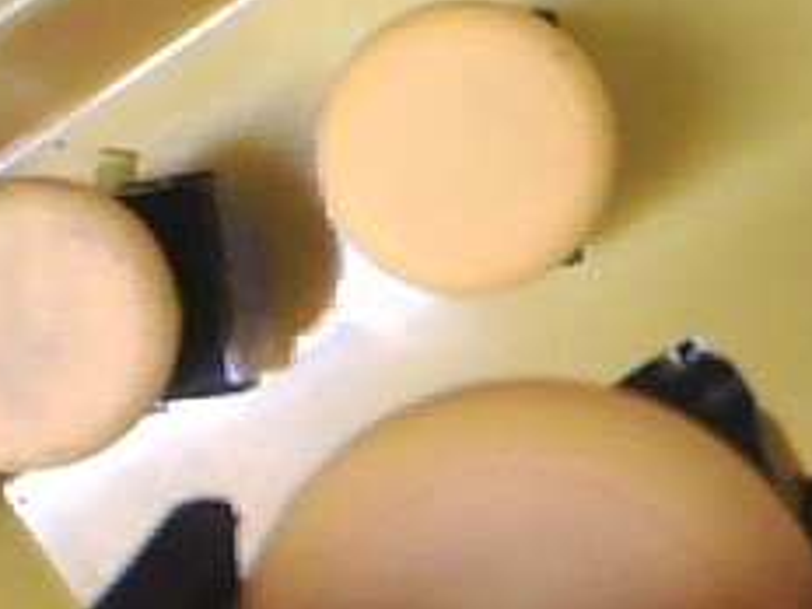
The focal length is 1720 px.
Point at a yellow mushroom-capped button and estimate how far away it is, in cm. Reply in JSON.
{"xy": [33, 316], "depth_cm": 21.9}
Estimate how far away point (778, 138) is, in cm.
29.0
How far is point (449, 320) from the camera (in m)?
0.292
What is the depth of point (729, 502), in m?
0.099
